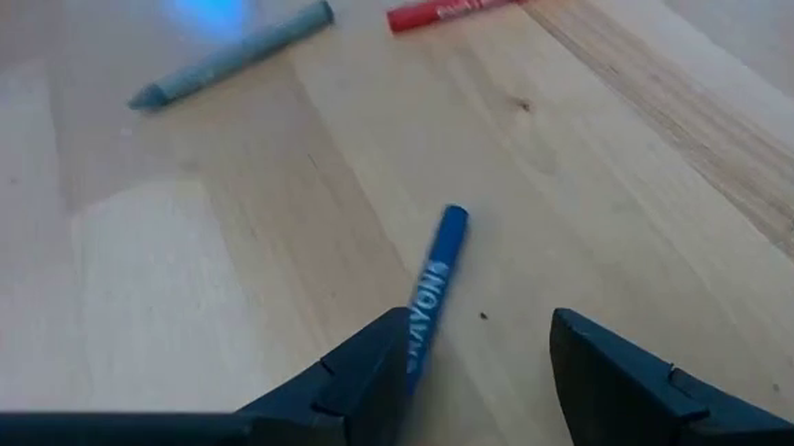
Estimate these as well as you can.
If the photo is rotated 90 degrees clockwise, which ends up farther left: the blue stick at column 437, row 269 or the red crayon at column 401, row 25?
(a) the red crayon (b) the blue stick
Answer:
b
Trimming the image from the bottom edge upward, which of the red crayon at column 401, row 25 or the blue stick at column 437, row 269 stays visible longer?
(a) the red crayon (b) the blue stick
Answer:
a
